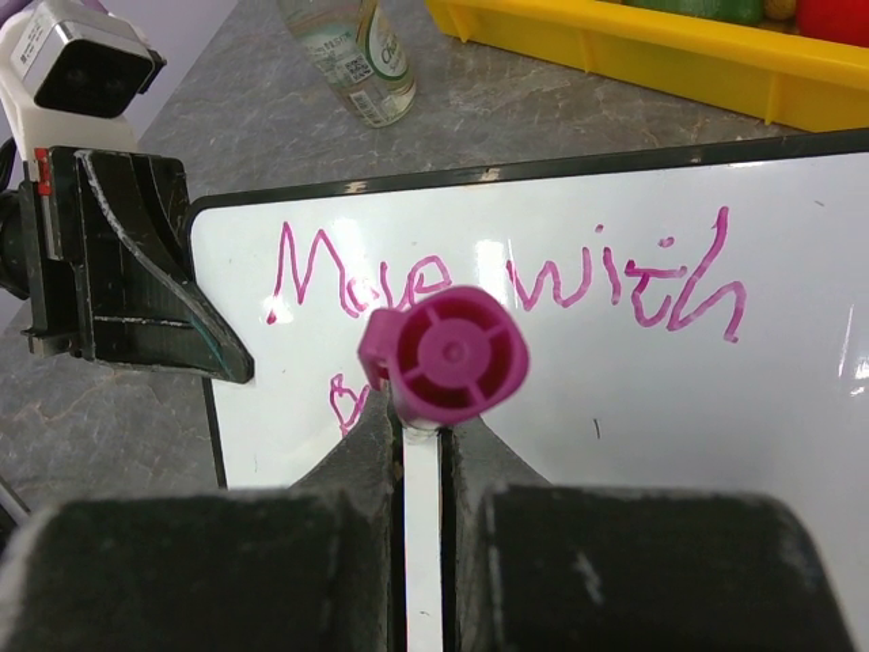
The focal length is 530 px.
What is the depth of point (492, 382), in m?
0.073
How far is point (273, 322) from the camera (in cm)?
23.2
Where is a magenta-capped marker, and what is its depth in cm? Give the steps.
Location: (451, 353)
Edge pixels: (427, 299), (462, 420)
Size in the image = √((462 - 427)² + (420 - 299)²) = 126 px
Real size ≈ 1.7 cm
Depth = focal length × real size / size in the image = 530 × 1.7 / 126 = 7.2 cm
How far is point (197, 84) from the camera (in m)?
0.637
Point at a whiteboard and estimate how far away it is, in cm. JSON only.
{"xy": [686, 302], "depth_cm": 15.5}
